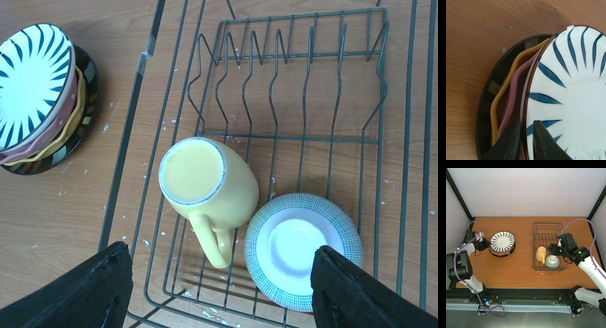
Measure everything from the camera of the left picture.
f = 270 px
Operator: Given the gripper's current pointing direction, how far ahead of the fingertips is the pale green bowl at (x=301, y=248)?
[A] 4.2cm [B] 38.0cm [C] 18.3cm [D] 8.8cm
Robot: [D] 8.8cm
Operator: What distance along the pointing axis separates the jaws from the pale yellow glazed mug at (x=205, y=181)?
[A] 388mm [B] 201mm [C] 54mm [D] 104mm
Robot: [D] 104mm
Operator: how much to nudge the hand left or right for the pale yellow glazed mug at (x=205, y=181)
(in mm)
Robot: left 13mm
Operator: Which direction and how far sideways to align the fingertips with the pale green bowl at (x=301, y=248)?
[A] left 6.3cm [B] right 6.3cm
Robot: [B] right 6.3cm
